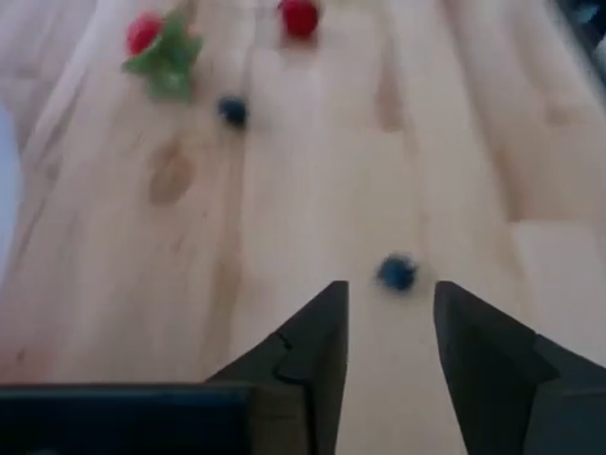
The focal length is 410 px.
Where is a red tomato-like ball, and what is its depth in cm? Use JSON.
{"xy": [147, 27], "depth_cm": 19.5}
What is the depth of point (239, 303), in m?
0.158
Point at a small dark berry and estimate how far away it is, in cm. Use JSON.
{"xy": [397, 276], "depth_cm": 16.8}
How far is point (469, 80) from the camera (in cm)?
25.5
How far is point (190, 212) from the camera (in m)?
0.177
